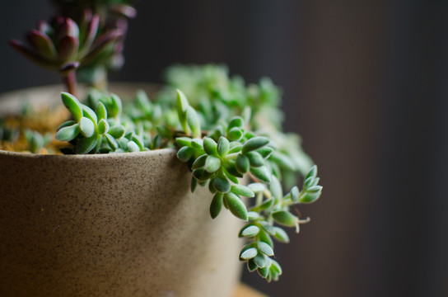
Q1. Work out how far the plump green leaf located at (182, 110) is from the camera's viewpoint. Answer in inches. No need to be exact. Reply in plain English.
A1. The distance between the lens and the plump green leaf located at (182, 110) is 11 in.

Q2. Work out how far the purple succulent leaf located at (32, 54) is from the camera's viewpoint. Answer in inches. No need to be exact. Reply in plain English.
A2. The distance between the lens and the purple succulent leaf located at (32, 54) is 12 in.

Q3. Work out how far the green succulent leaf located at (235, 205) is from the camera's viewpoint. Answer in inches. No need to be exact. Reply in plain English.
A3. The distance between the lens and the green succulent leaf located at (235, 205) is 11 in.

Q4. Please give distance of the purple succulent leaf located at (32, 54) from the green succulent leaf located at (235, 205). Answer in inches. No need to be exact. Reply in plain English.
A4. The distance separating the purple succulent leaf located at (32, 54) and the green succulent leaf located at (235, 205) is roughly 5 in.

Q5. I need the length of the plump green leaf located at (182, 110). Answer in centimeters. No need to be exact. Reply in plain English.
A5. The longest visible dimension of the plump green leaf located at (182, 110) is 2 cm.

